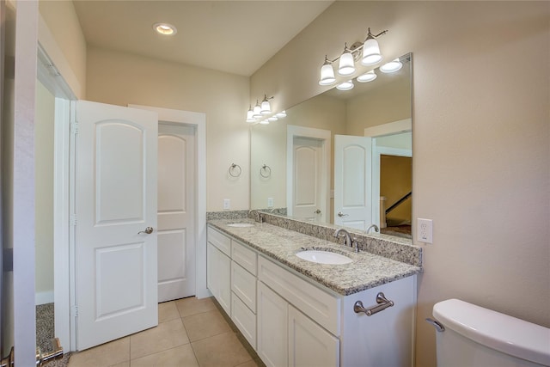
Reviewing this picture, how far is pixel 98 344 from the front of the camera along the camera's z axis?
6.77ft

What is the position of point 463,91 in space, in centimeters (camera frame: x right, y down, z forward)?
(84, -41, 117)

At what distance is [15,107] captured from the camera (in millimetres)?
562

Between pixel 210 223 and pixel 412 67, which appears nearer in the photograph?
pixel 412 67

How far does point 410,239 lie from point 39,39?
2.07 m

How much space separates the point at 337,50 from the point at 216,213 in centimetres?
201

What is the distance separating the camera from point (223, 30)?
2225mm

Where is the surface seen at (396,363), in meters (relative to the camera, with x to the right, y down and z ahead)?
(0.61, 0.90, 1.31)

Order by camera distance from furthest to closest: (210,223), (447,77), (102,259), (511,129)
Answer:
(210,223), (102,259), (447,77), (511,129)

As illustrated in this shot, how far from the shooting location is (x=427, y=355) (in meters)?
1.31

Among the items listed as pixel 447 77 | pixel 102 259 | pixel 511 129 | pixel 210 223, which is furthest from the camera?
pixel 210 223

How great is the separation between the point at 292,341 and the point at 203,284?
1.78 metres

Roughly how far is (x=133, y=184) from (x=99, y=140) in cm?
42

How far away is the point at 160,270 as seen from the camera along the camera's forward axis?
9.22 ft

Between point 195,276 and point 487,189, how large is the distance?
108 inches

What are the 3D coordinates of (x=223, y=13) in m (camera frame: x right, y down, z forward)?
(-0.40, -1.30, 2.00)

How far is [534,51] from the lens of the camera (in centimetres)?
97

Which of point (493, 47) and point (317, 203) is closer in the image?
point (493, 47)

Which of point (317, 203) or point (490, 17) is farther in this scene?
point (317, 203)

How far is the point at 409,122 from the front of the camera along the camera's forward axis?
1.40 m

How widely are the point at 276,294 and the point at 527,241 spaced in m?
1.18

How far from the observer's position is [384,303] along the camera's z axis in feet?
3.88

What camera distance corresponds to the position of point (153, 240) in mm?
2305
